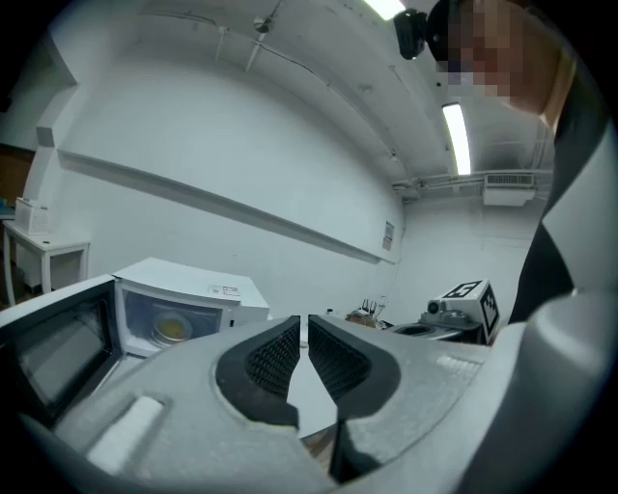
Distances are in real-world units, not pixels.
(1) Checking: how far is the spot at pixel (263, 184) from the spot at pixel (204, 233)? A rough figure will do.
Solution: 0.7m
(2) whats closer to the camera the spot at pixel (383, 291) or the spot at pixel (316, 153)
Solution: the spot at pixel (316, 153)
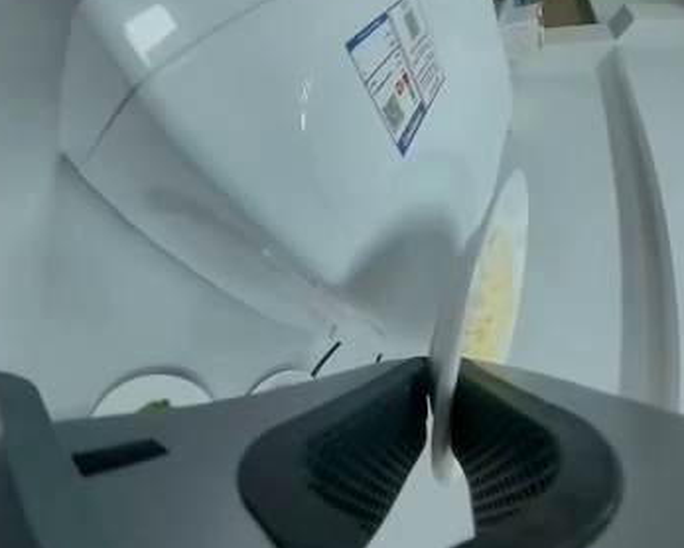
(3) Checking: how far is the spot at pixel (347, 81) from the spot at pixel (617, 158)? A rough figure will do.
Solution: 1.6m
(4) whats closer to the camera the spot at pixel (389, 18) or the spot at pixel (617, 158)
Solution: the spot at pixel (389, 18)
